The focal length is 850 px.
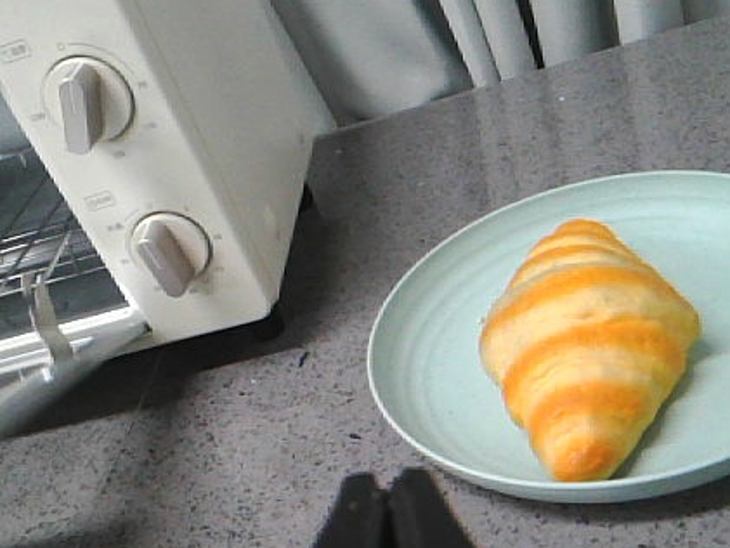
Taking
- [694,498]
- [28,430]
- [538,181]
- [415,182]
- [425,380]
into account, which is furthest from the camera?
[415,182]

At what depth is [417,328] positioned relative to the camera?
403 mm

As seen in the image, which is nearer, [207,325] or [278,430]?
[278,430]

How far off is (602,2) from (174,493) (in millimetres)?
474

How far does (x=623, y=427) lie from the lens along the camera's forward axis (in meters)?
0.289

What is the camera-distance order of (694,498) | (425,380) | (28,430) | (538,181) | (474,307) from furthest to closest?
1. (538,181)
2. (28,430)
3. (474,307)
4. (425,380)
5. (694,498)

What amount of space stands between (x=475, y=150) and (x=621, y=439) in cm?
31.7

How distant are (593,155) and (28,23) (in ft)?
1.040

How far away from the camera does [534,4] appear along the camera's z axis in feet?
2.086

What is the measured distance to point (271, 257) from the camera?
1.432 ft

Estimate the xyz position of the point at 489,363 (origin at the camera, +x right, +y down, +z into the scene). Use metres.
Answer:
(0.050, 0.036, 0.337)

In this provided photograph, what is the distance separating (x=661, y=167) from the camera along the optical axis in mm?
471

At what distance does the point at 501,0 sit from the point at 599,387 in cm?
41.1

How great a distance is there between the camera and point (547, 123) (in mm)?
568

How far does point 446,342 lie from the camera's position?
397 mm

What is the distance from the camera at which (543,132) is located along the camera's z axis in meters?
0.560

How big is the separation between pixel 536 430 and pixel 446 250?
0.149m

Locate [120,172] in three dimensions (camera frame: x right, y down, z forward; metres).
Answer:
(-0.109, -0.045, 0.388)

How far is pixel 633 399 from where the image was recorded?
0.293 metres

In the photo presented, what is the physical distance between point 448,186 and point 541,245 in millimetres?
177

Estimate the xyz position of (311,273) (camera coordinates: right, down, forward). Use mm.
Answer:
(-32, 0, 506)

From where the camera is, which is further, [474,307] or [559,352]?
[474,307]

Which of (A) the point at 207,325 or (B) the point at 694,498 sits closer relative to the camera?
(B) the point at 694,498
